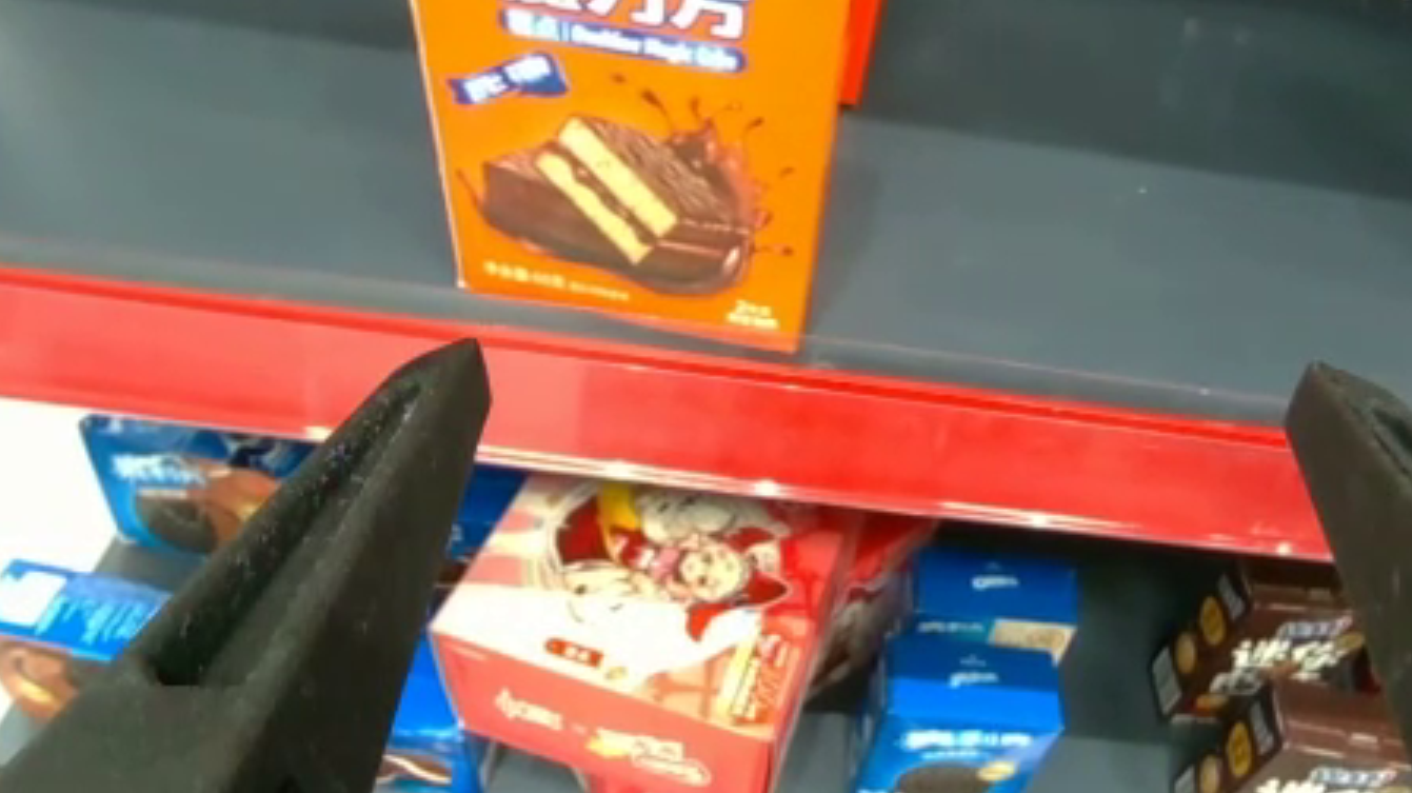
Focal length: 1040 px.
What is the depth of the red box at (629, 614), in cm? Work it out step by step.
True span ≈ 15.3 cm
Edge pixels: (474, 565), (809, 671)
Span in pixels = √((809 - 474)² + (671 - 565)²) = 351 px
Depth = focal length · true span / span in pixels = 1040 · 15.3 / 351 = 45.3 cm
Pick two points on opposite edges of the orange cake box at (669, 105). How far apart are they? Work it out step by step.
True span ≈ 10.0 cm
Edge pixels: (431, 105), (835, 105)
Span in pixels = 835 - 431 = 404 px
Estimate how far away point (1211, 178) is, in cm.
38.5
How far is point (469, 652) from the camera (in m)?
0.431
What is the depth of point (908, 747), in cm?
55.5
